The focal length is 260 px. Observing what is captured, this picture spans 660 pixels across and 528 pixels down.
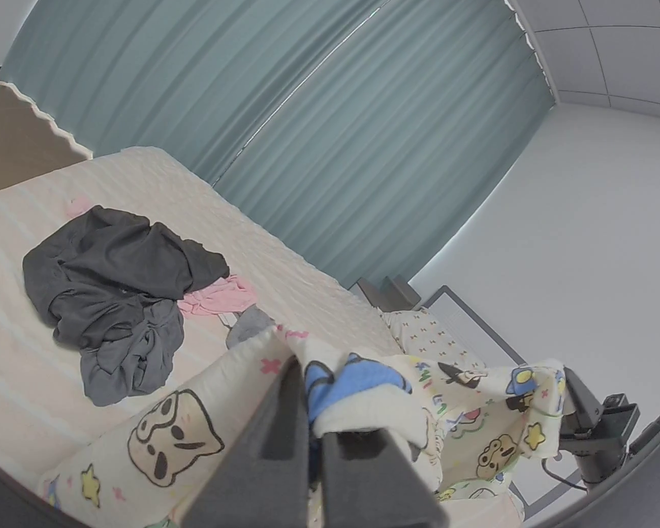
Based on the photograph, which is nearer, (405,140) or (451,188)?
(405,140)

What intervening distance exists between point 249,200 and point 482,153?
178.5 centimetres

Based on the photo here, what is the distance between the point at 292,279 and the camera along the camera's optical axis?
3.703 ft

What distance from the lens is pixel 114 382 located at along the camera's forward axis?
27.5 cm

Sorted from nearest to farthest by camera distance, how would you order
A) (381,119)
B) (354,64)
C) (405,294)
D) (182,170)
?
(182,170) → (354,64) → (381,119) → (405,294)

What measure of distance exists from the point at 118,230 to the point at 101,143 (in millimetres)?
1417

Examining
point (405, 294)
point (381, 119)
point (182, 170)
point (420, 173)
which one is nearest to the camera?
point (182, 170)

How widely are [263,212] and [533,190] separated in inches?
78.18

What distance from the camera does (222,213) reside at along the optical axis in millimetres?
1060

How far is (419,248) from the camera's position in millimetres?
2096

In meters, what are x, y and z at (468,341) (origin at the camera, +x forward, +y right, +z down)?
(1.552, 0.864, 0.506)

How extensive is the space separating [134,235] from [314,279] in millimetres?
991

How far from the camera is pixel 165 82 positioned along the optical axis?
1.05 meters

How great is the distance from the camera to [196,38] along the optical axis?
3.184 ft

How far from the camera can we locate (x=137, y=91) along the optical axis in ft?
3.40

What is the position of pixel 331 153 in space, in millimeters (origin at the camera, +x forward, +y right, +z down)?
(1512, 11, -669)

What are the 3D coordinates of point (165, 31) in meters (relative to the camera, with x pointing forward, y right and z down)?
(0.896, -0.881, -1.212)

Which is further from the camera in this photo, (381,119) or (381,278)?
(381,278)

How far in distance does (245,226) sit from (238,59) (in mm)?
931

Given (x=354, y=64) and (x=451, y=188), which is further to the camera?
(x=451, y=188)

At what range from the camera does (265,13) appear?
0.99m

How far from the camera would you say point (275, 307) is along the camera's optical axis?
83.4 cm

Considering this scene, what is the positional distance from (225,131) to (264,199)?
1.548 ft
